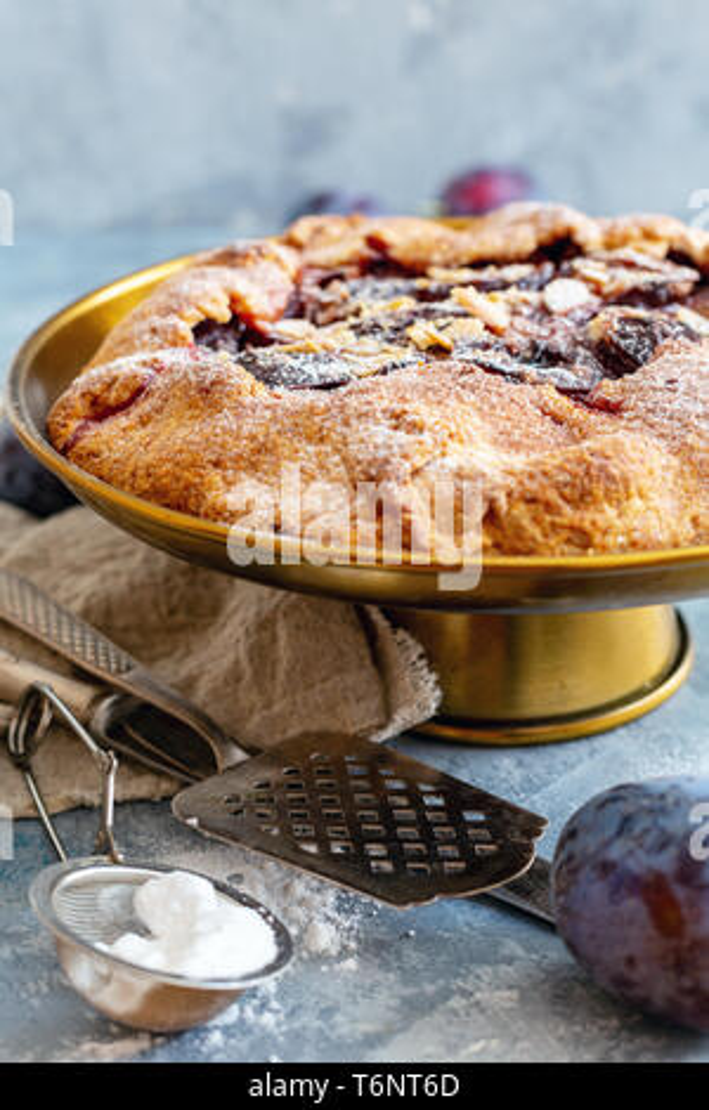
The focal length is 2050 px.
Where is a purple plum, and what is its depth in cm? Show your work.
Pixel: (485, 190)
Edge pixels: (440, 199), (532, 183)
Apparent size = sqrt((532 - 440)**2 + (199 - 183)**2) = 93 px
Physical size ~ 4.7 cm
Depth = focal length * physical size / apparent size = 2050 * 4.7 / 93 = 103.6 cm
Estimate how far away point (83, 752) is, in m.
0.58
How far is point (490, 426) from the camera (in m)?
0.55
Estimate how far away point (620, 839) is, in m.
0.48
